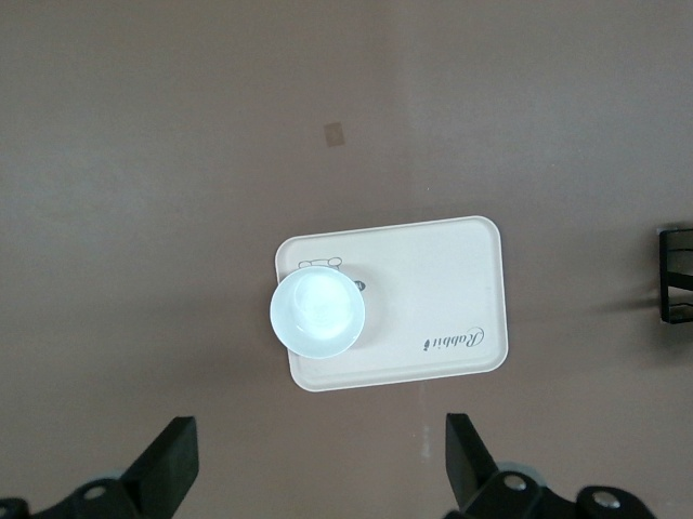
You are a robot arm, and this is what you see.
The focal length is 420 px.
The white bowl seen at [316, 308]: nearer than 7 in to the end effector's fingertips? nope
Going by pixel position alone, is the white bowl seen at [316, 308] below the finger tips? nope
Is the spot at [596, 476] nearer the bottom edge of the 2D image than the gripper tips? yep
